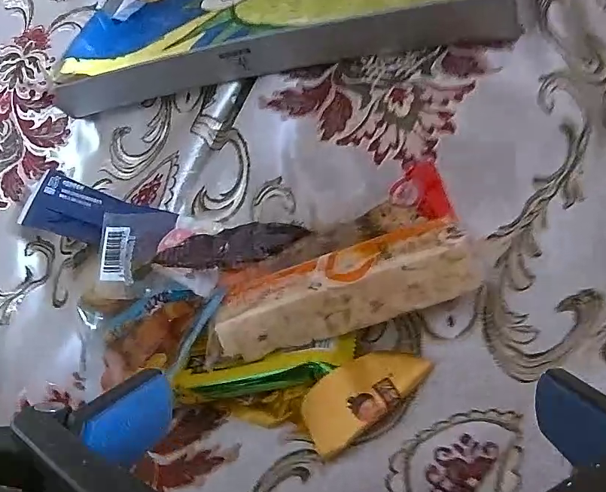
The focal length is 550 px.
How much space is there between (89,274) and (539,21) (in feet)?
1.037

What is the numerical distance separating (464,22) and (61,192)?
0.283 metres

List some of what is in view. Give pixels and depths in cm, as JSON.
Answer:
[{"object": "grey tray", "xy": [318, 44], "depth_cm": 33.8}]

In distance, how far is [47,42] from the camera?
0.445 metres

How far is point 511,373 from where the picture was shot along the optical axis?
227mm

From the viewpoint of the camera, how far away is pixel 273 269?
288mm

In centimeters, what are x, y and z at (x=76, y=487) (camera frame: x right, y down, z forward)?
(-3.1, 3.2, 6.6)

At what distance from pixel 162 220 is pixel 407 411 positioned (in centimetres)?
17.4

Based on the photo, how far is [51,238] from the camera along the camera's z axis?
1.334ft

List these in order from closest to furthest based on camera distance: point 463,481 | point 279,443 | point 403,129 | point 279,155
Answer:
point 463,481 → point 279,443 → point 403,129 → point 279,155

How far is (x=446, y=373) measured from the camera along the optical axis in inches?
9.62

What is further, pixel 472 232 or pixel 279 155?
pixel 279 155

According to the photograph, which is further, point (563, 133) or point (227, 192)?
point (227, 192)

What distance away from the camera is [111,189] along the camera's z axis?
1.378ft

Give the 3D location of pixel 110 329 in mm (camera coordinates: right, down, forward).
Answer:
(-119, 51, 330)

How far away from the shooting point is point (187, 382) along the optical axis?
27.3 centimetres

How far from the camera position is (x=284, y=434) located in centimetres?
25.5

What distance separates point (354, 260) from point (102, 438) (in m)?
0.178
